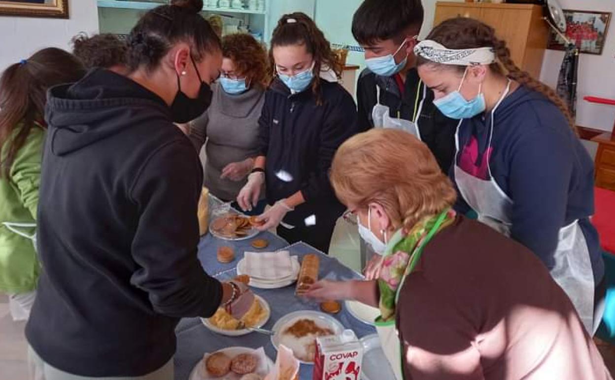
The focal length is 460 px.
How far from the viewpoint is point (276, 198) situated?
6.61 ft

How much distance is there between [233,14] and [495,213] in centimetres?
403

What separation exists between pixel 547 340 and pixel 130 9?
4.05 m

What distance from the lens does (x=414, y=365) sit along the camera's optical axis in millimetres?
802

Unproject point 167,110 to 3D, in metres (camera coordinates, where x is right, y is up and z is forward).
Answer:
(-0.28, 0.16, 0.91)

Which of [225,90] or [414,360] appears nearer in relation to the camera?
[414,360]

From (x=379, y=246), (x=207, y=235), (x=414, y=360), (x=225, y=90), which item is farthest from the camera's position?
(x=225, y=90)

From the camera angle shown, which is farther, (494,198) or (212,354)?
(494,198)

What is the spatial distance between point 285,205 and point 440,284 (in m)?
1.06

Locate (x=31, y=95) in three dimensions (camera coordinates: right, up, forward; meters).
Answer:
(-0.83, 0.28, 1.39)

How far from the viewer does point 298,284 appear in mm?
1397

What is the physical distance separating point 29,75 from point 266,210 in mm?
986

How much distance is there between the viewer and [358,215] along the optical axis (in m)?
1.00

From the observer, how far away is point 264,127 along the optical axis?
2.06 m

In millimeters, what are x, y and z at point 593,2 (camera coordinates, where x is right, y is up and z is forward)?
(2258, 1480, 3662)

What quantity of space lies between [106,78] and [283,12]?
4185 millimetres

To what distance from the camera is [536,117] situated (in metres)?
1.16

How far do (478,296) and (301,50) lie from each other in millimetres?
1228

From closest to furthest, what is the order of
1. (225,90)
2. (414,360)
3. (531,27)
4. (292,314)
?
1. (414,360)
2. (292,314)
3. (225,90)
4. (531,27)

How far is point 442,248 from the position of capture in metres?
0.82

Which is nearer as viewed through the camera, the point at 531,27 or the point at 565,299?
the point at 565,299

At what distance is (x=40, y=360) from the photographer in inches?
37.4

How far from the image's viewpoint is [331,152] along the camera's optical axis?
188cm
